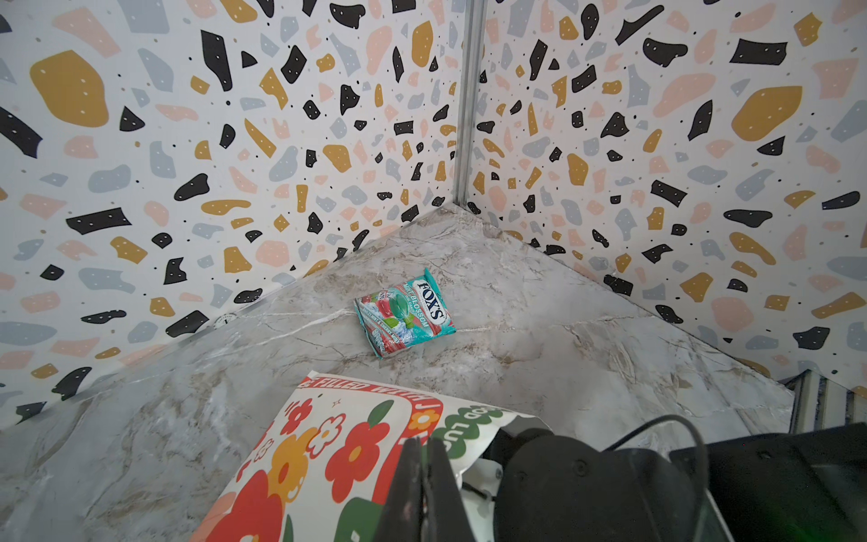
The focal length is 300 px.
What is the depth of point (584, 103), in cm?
55.5
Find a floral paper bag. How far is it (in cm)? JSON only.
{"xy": [308, 486], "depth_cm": 18.0}
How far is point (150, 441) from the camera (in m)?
0.394
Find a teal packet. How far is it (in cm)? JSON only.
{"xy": [404, 317], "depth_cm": 49.4}
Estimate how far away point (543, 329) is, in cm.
52.7
